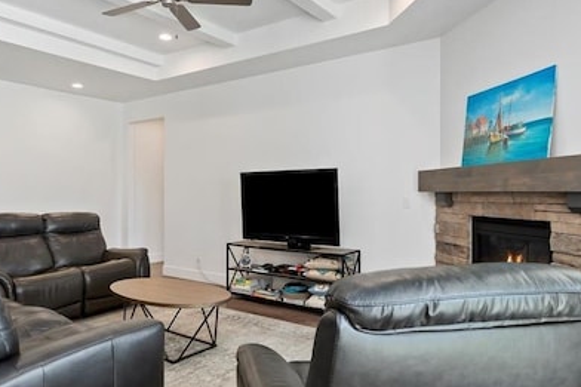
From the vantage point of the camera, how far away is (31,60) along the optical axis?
4501mm

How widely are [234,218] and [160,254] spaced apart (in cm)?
237

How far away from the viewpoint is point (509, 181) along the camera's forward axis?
2843mm

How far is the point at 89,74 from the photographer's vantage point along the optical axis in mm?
5134

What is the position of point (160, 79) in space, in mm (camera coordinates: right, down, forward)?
(-1641, -1434, 5414)

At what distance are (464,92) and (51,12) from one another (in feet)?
12.4

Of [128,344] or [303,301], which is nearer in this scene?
[128,344]

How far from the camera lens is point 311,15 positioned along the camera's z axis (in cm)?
395

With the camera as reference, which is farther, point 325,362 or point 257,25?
point 257,25

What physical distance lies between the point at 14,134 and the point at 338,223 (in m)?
4.30

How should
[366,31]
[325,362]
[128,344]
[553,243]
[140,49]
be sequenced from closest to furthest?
[325,362]
[128,344]
[553,243]
[366,31]
[140,49]

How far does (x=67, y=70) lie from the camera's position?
4.93m

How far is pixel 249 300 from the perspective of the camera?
4.77m

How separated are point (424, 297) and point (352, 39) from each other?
11.4 feet

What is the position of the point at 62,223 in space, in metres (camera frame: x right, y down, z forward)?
(-2.41, 0.31, 4.49)

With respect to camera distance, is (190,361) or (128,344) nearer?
(128,344)

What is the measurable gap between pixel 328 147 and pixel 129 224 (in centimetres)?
379

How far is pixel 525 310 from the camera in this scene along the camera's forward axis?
3.51ft

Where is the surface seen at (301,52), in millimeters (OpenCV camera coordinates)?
(99, -1413, 4419)

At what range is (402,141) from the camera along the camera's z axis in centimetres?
428

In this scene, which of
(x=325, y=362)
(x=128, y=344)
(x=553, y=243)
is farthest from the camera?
(x=553, y=243)

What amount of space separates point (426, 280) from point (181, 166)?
17.3 ft

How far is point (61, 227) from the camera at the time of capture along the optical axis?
4462 millimetres
